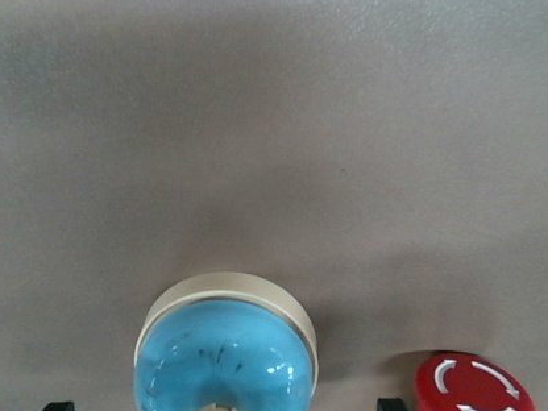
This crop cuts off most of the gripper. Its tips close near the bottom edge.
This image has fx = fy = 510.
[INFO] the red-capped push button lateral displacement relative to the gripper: right: 7.9 centimeters
